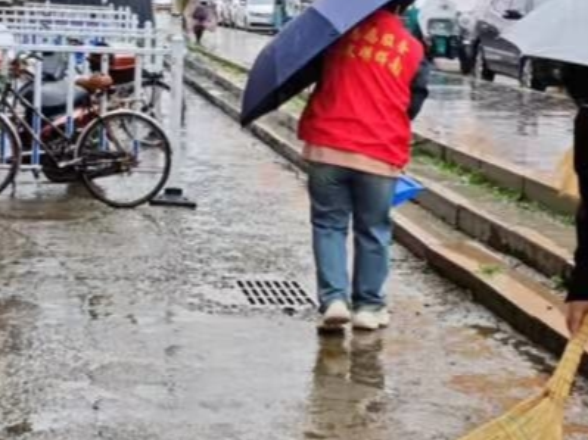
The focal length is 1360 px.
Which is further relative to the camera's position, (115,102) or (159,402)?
(115,102)

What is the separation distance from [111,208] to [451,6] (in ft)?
65.6

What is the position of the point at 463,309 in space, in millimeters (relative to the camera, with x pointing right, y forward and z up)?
(921, 7389, -488)

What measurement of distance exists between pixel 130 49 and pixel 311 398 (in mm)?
5042

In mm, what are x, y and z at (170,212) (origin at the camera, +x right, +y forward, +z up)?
(-891, 9766, 53)

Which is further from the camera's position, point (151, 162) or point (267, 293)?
point (151, 162)

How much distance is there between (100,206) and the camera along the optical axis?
9.84 metres

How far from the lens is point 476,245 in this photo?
879cm

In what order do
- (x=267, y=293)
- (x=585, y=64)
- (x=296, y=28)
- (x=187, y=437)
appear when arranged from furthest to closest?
1. (x=267, y=293)
2. (x=296, y=28)
3. (x=187, y=437)
4. (x=585, y=64)

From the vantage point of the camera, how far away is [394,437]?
5.20 m

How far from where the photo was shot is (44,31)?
1167cm

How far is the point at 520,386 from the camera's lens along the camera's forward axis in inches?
235

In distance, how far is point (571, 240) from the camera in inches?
322

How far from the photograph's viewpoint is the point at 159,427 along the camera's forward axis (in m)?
5.19

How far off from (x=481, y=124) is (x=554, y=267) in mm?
7686

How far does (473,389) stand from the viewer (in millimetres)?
5887

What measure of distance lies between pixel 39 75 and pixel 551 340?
4998 mm

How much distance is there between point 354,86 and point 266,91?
414 millimetres

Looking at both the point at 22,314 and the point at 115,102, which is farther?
the point at 115,102

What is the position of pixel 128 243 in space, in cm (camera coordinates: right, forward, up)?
(-105, 862, -15)

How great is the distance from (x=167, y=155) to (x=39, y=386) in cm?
453

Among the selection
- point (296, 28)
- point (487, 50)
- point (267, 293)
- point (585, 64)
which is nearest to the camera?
point (585, 64)

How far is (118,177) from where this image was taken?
10.6 metres
